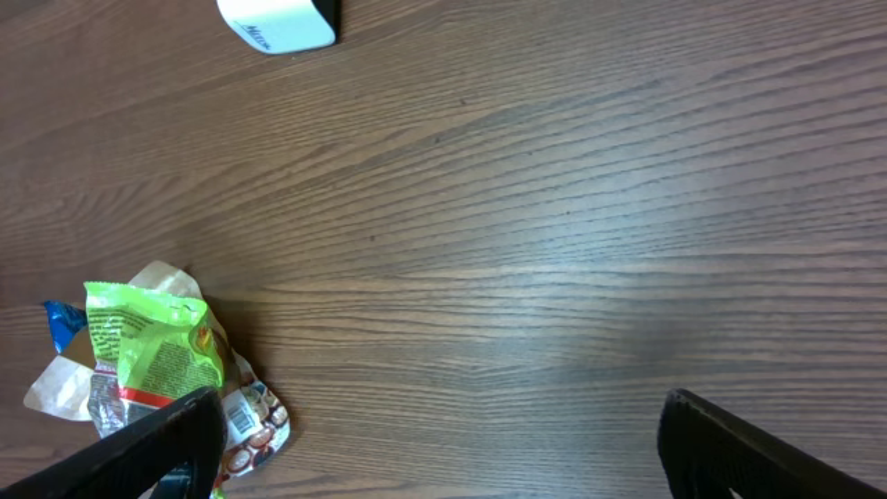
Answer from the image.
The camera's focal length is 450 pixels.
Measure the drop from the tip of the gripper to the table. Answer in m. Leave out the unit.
0.242

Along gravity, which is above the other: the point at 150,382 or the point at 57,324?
point at 150,382

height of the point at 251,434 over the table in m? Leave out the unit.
0.027

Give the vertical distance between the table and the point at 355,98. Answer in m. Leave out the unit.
0.000

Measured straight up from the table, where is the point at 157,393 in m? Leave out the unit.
0.084

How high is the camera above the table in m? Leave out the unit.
0.333

